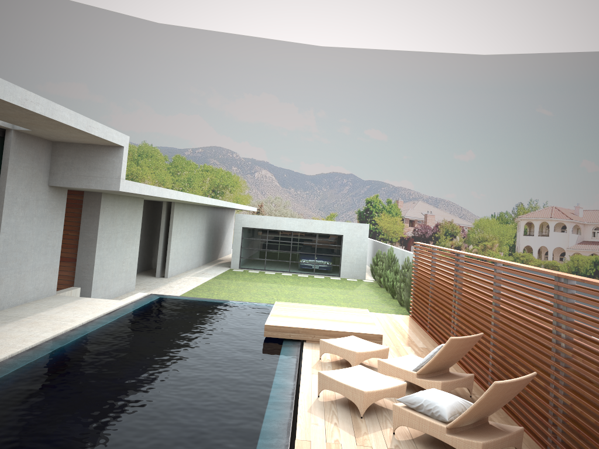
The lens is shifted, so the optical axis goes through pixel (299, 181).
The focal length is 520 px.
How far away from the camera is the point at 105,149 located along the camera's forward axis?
10658mm

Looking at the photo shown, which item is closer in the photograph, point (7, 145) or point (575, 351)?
point (575, 351)

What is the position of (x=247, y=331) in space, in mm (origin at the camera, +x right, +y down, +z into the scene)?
(-939, 2694, 9274)

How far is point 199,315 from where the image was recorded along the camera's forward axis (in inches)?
408

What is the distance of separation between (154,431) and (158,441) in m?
0.22

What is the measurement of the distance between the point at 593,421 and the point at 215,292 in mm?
14492

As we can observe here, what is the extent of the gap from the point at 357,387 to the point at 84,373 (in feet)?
10.9

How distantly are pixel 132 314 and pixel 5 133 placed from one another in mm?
4052

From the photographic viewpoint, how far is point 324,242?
2617 centimetres

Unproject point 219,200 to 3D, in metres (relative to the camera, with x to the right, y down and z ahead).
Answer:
(-3.36, 0.83, 21.73)

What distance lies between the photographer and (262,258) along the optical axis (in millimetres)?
26208

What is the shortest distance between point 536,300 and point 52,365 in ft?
19.2

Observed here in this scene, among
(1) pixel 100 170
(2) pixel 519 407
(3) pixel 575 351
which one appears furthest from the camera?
(1) pixel 100 170

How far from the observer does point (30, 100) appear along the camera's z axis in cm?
712

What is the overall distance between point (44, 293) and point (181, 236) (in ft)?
35.7

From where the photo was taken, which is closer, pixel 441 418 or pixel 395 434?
pixel 441 418

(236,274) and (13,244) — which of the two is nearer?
(13,244)

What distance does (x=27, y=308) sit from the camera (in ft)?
31.7

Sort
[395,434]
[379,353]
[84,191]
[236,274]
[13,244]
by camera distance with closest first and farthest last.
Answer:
[395,434]
[379,353]
[13,244]
[84,191]
[236,274]

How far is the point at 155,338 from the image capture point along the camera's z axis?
326 inches

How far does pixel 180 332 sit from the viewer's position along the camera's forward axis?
8.78 m

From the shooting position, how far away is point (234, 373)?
678 cm

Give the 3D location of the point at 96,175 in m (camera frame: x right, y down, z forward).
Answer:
(-4.18, -0.12, 10.63)
